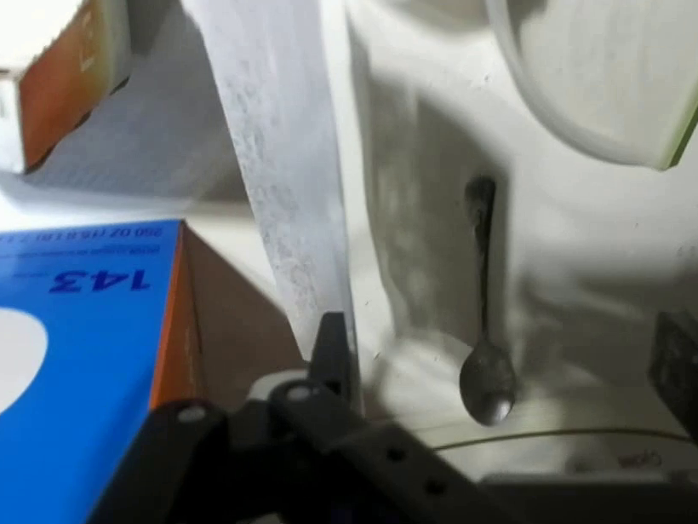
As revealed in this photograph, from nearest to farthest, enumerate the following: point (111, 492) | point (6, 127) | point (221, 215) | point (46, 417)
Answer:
point (111, 492), point (6, 127), point (46, 417), point (221, 215)

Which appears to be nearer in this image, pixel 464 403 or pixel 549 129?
pixel 549 129

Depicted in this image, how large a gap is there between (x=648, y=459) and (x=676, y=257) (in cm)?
14.3

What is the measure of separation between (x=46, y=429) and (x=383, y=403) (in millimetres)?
254

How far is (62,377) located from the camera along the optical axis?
23.7 cm

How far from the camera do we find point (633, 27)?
0.33 m

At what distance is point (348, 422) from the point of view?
10.9 cm

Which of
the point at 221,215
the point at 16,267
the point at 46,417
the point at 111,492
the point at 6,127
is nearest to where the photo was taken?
the point at 111,492

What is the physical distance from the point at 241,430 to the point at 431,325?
0.30 meters

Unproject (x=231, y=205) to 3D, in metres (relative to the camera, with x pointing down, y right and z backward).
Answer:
(-0.031, -0.064, -0.348)

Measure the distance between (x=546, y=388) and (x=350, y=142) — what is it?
0.776 ft

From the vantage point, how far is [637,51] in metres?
0.34

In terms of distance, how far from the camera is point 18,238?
336 mm

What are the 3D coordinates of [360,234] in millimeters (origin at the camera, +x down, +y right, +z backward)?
(-16, 7, -368)

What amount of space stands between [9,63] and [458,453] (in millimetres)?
361

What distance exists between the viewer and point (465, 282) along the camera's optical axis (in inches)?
15.56

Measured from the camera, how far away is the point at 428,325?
0.41 meters

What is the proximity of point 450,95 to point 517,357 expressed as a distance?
194mm

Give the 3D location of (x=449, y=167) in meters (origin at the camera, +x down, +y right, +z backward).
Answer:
(-0.054, 0.058, -0.356)

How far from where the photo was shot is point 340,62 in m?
0.32

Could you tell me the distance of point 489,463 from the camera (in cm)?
45.5

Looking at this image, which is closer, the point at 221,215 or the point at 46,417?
the point at 46,417

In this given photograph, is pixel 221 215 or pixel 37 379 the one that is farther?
pixel 221 215
